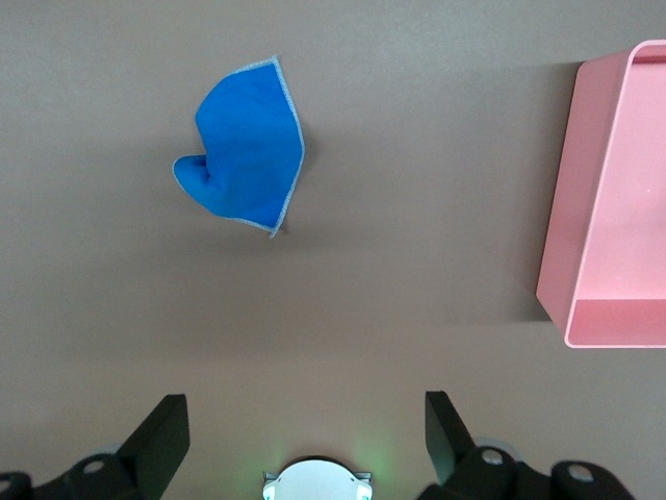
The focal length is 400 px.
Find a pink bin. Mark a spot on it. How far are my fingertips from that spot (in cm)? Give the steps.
Where the fingertips would meet: pixel (308, 398), depth ~ 16.4 cm
Pink bin: pixel (602, 280), depth ~ 54.6 cm
Ahead = object depth - fingertip depth = 54.6 - 16.4 = 38.2 cm
Right of the fingertips ~ 37.6 cm
Down from the fingertips ~ -2.0 cm
Total distance = sqrt(ahead**2 + right**2 + down**2) = sqrt(38.2**2 + 37.6**2 + (-2.0)**2) = 53.6 cm
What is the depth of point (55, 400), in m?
0.649
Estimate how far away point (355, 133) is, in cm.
48.4
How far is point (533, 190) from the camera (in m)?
0.503
